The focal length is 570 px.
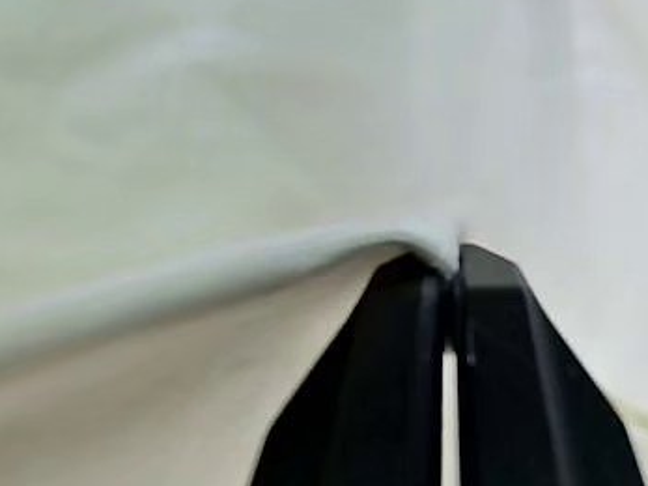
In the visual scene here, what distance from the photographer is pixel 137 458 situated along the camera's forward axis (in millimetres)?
131

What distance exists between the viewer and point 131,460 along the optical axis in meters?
0.131

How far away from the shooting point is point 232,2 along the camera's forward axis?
6.02 inches

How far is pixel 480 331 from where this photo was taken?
6.8 centimetres

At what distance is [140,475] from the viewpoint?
132mm

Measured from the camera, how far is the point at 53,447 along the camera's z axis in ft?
0.421

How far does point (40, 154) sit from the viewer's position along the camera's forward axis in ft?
0.428
